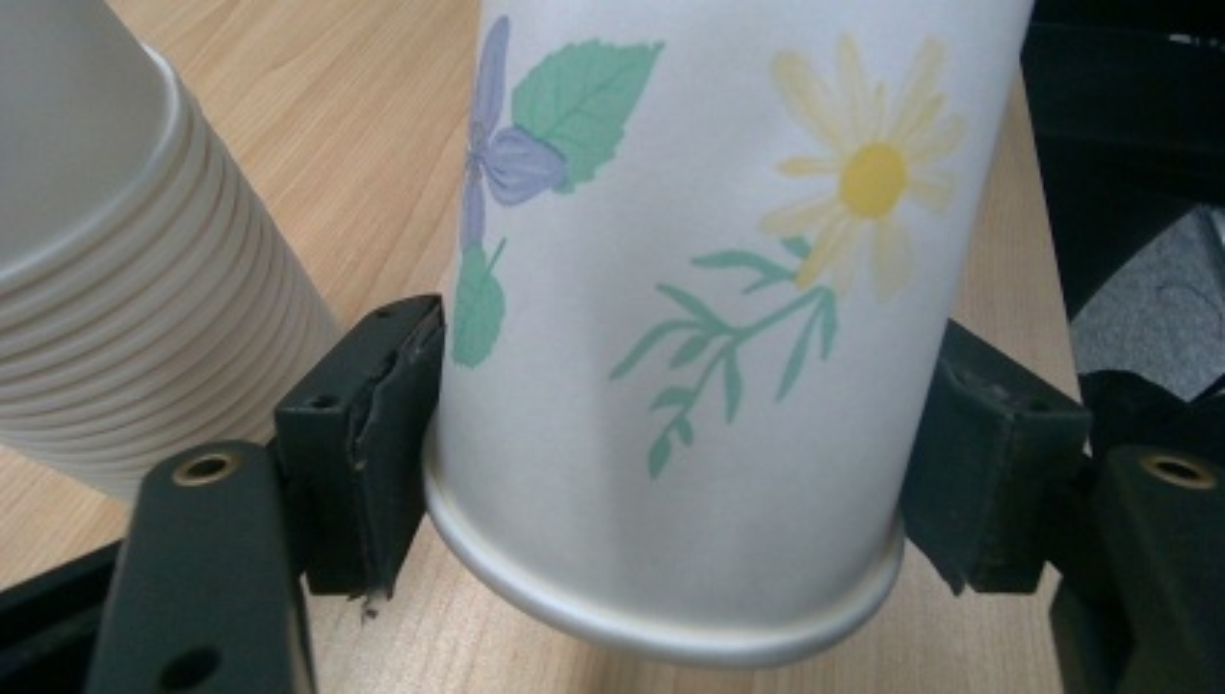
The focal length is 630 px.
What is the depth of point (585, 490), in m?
0.069
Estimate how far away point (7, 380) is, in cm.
10.4
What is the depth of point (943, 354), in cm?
8.3
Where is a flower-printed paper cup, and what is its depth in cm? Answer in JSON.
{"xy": [729, 151], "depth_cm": 5.7}
